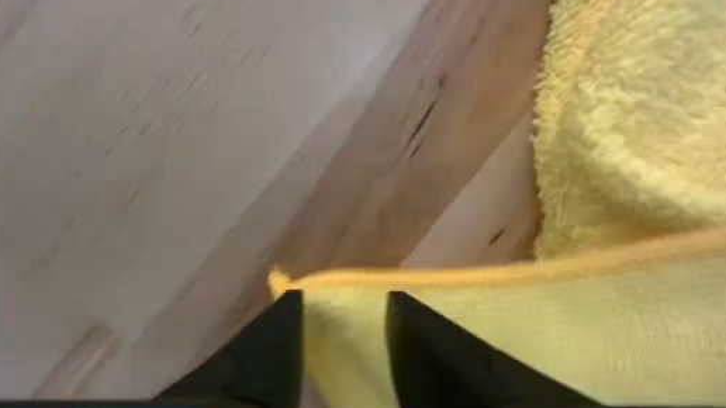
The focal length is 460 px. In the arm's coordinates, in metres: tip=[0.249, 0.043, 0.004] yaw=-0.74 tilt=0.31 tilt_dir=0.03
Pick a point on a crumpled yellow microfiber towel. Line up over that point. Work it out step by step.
Crumpled yellow microfiber towel: pixel (590, 328)
Spot straight below the gripper: (353, 314)
Gap right in the picture ≈ 0.059 m
Gap up in the picture ≈ -0.005 m
Picture right, in the arm's axes = (cos(yaw), sin(yaw)) = (cos(-0.74), sin(-0.74)) = (0.738, -0.674)
Picture up, in the arm's axes = (-sin(yaw), cos(yaw)) = (0.674, 0.738)
Move = gap right × picture right + gap up × picture up = 0.059 × (0.738, -0.674) + (-0.005) × (0.674, 0.738) = (0.040, -0.043) m
Goal = tip + move = (0.249, 0.043) + (0.040, -0.043) = (0.289, 0.000) m
Distance to move = √(0.040² + (-0.043)²) = 0.059 m
Lined up before moving (within 0.02 m)? 0.059 ≥ 0.02, so no
